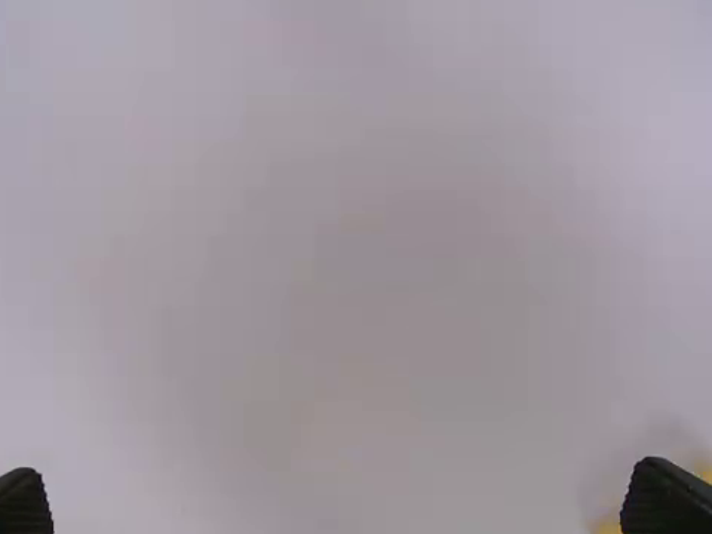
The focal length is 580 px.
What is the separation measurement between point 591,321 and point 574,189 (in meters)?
0.042

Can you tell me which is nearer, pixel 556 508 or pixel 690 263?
pixel 690 263

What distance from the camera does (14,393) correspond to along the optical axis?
25.7 cm

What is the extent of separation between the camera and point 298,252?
0.670 ft

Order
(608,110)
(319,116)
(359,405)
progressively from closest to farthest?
(608,110) < (319,116) < (359,405)

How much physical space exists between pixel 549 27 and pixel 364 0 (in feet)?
0.179

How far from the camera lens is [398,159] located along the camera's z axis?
187mm

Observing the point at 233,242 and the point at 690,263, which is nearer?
the point at 690,263

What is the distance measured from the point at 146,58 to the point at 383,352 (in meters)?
0.132

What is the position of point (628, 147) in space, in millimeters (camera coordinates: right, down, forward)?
(78, -34, 171)

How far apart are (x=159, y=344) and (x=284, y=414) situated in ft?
0.190

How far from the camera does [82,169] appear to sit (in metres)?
0.218

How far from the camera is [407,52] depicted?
7.03 inches

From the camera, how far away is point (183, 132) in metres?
0.203

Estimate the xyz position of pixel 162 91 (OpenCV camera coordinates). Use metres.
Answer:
(-0.068, -0.062, 0.201)

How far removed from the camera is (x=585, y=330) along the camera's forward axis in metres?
0.187

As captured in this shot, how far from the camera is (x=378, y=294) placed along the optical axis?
7.90 inches

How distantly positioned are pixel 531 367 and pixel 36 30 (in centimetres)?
21.3

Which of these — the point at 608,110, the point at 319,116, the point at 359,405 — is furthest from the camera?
the point at 359,405

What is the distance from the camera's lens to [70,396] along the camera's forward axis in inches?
9.79

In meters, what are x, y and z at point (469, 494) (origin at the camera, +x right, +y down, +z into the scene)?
(0.042, 0.084, 0.212)

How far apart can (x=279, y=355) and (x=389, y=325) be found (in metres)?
0.045

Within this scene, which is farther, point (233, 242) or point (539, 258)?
point (233, 242)
